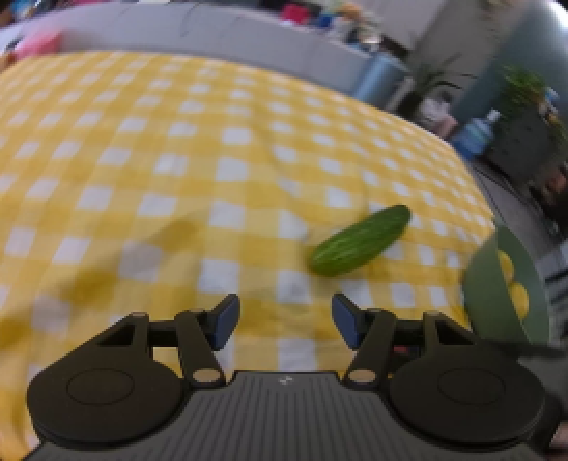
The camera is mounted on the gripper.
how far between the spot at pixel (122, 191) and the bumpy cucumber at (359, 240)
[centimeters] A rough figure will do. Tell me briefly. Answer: Roughly 22 cm.
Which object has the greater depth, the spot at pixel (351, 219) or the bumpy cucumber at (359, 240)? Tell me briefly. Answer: The spot at pixel (351, 219) is further.
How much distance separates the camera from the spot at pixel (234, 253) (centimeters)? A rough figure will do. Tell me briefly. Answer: 21 cm from the camera.
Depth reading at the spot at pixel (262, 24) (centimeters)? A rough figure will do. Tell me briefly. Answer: I'd estimate 114 cm.
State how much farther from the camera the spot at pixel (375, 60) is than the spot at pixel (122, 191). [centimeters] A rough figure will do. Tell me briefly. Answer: 105 cm behind.
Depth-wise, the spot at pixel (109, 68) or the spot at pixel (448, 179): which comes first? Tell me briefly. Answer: The spot at pixel (109, 68) is closest.
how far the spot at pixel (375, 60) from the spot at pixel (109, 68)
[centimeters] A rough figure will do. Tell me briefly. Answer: approx 149 cm
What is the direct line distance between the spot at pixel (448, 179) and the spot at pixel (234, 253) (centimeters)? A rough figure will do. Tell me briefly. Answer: Looks like 48 cm.
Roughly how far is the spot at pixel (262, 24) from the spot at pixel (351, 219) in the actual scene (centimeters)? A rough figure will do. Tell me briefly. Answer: Best guess: 147 cm.
